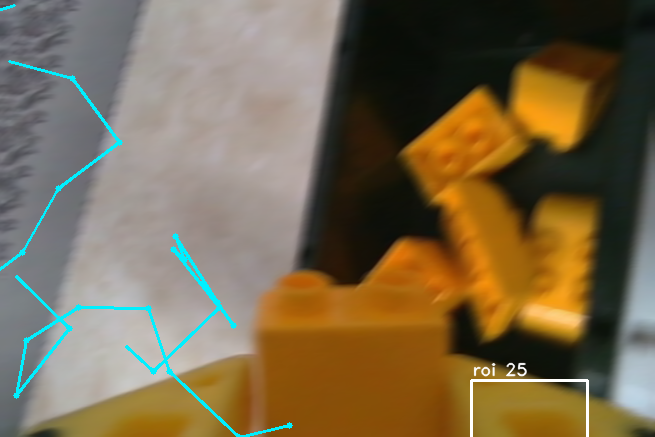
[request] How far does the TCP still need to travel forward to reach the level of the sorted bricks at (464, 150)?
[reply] 0.145 m
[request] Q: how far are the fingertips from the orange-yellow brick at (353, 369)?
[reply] 0.017 m
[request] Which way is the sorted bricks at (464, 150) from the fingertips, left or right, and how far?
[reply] Right 0.058 m
